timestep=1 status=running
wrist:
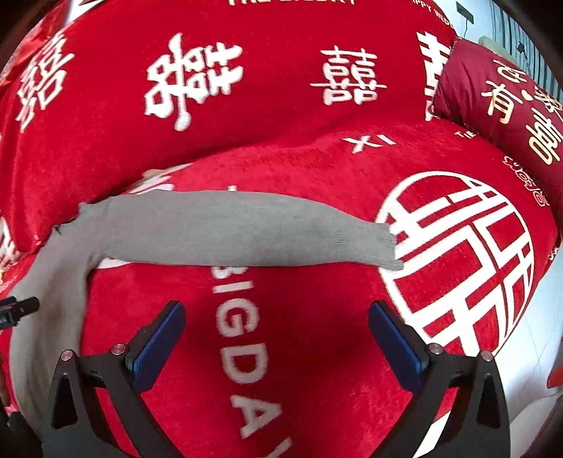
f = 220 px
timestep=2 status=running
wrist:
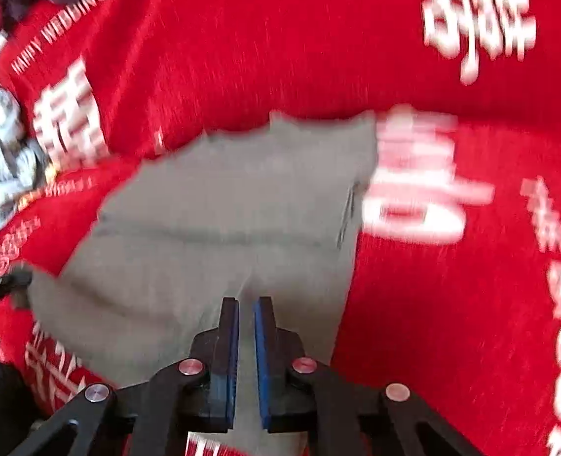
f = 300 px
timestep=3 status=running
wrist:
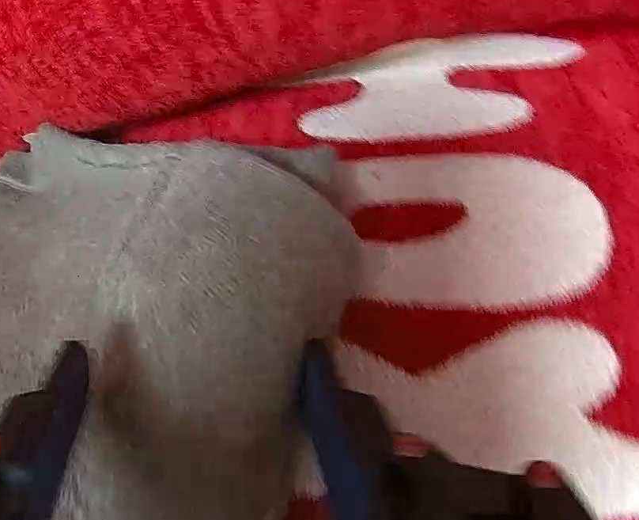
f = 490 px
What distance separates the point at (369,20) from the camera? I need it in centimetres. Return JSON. {"answer_cm": 16.4}
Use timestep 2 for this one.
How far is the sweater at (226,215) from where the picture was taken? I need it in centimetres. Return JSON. {"answer_cm": 32.3}
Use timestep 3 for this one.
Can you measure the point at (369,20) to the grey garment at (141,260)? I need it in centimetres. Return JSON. {"answer_cm": 11.9}
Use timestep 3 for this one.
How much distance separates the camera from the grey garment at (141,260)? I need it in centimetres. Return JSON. {"answer_cm": 15.2}
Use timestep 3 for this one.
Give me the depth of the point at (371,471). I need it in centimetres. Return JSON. {"answer_cm": 8.0}
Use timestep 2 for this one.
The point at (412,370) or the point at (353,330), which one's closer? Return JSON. {"answer": "point at (412,370)"}
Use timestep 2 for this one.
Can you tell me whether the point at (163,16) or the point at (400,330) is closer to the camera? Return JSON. {"answer": "point at (400,330)"}
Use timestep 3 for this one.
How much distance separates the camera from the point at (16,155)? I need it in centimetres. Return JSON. {"answer_cm": 21.9}
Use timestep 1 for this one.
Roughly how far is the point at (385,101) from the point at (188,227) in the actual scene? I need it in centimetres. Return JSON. {"answer_cm": 49.6}
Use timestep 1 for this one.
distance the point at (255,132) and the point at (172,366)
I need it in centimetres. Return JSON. {"answer_cm": 40.6}
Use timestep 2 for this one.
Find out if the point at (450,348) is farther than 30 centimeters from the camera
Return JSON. {"answer": false}
